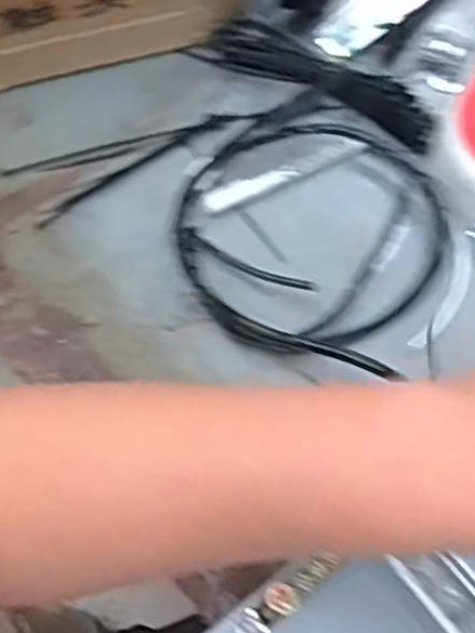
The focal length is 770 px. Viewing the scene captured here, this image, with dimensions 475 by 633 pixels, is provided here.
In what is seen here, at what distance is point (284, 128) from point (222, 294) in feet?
0.53

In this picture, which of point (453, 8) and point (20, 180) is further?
point (453, 8)

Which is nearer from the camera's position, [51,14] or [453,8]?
[51,14]

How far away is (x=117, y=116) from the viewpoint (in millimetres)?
614

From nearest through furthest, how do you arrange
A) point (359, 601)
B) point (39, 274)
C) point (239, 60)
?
point (359, 601) → point (39, 274) → point (239, 60)

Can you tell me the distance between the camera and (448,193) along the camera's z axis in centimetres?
56.7

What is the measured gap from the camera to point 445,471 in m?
0.24

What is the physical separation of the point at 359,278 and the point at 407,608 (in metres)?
0.21

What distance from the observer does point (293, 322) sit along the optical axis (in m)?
0.51

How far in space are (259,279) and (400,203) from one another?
13.8cm

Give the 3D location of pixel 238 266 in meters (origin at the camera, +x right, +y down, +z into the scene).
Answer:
(0.000, -0.033, 0.501)

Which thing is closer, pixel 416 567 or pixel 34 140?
pixel 416 567

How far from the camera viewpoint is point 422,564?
1.480ft

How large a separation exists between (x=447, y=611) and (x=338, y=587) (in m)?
0.06

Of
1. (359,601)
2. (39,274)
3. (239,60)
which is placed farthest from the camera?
(239,60)

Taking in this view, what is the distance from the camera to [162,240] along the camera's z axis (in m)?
0.55

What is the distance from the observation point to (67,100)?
1.997 feet

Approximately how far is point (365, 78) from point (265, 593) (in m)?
0.39

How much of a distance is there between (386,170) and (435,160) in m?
0.04

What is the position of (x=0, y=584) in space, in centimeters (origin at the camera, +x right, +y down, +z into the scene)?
(-8.0, 9.0, 25.7)

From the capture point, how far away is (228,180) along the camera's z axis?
0.57m

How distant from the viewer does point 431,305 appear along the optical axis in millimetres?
538

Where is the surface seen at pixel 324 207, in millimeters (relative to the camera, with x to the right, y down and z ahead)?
(63, -80, 569)
